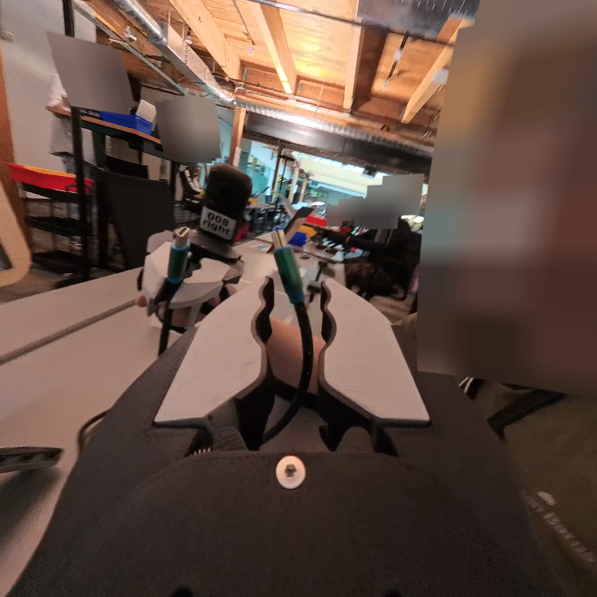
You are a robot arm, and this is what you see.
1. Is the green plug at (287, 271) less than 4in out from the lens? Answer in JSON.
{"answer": false}
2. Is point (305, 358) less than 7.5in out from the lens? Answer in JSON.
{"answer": true}
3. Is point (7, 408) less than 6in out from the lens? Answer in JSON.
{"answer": false}
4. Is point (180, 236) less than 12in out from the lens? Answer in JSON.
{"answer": true}
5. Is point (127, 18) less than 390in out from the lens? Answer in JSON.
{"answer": true}
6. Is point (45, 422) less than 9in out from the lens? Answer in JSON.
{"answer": false}
